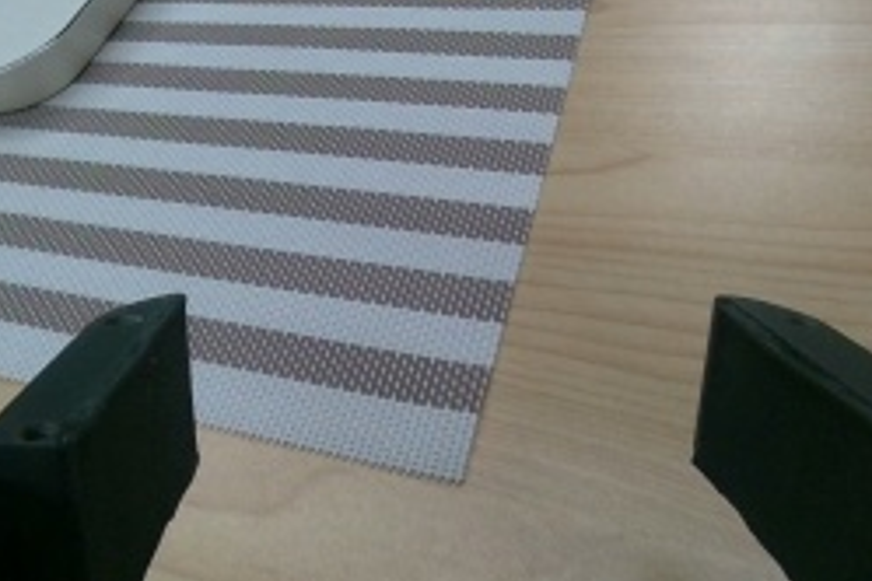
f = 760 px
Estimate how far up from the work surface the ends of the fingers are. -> The tips are 0.046 metres up.
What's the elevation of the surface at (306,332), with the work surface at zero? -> Its height is 0.000 metres.
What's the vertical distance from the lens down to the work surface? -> It's 0.140 metres up.
